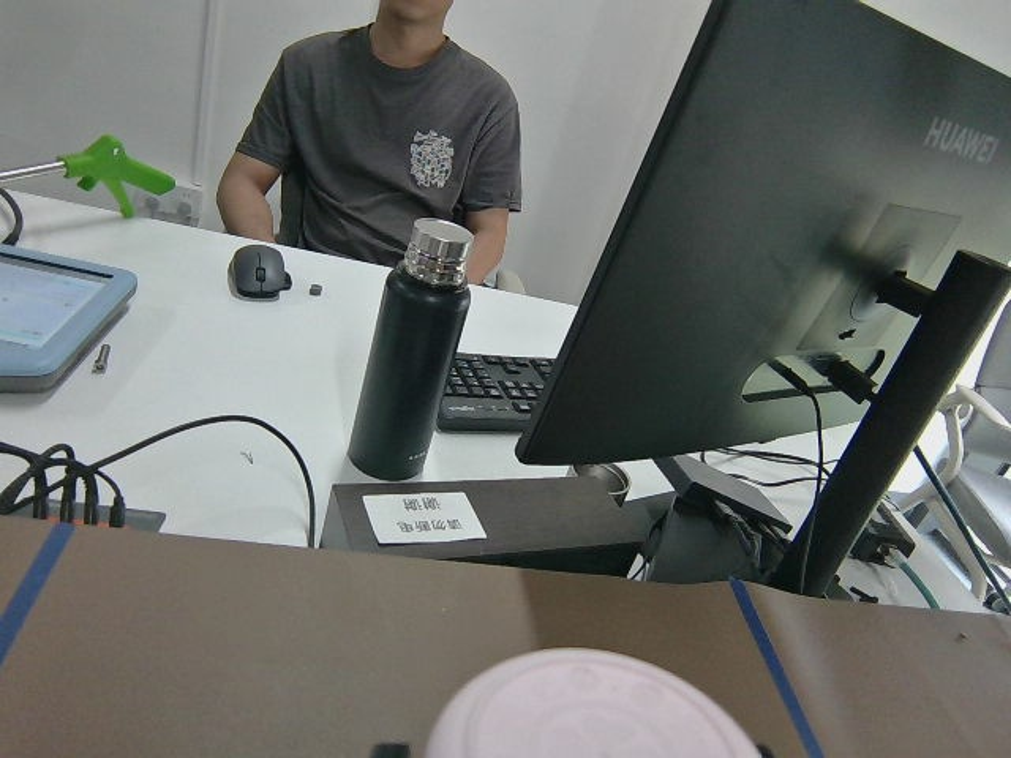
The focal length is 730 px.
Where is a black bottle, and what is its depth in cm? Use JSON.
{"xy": [427, 296], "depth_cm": 56.7}
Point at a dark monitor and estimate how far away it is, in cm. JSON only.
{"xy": [826, 158], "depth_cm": 43.6}
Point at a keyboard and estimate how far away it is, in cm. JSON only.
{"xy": [493, 390], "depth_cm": 80.0}
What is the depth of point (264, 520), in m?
0.567
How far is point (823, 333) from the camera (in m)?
0.559
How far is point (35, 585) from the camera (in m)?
0.344
